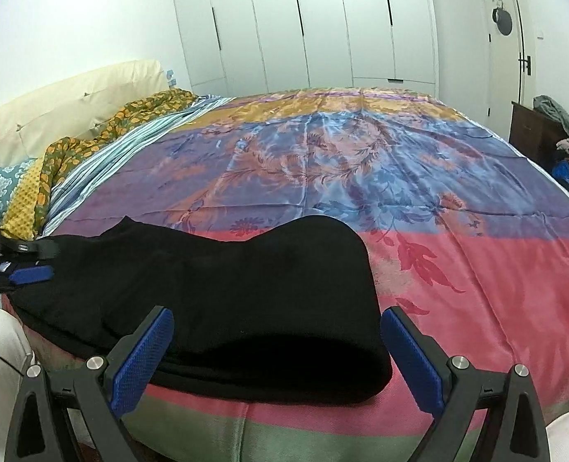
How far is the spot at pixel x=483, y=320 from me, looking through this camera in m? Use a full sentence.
The distance between the lens and the spot at pixel x=483, y=320 is 0.17 m.
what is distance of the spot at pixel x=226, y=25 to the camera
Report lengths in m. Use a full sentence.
From where the picture was taken, the spot at pixel x=226, y=25 is about 1.74 m away.
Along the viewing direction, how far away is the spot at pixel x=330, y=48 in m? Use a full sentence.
In camera coordinates, the spot at pixel x=330, y=48 has a depth of 1.77 m.
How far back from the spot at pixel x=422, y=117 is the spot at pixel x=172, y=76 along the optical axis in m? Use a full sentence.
The depth of the spot at pixel x=172, y=76 exceeds that of the spot at pixel x=422, y=117 by 1.09 m.
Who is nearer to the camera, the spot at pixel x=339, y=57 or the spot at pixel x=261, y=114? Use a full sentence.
Comparing how far the spot at pixel x=339, y=57 and the spot at pixel x=261, y=114 are from the camera, the nearer is the spot at pixel x=261, y=114.
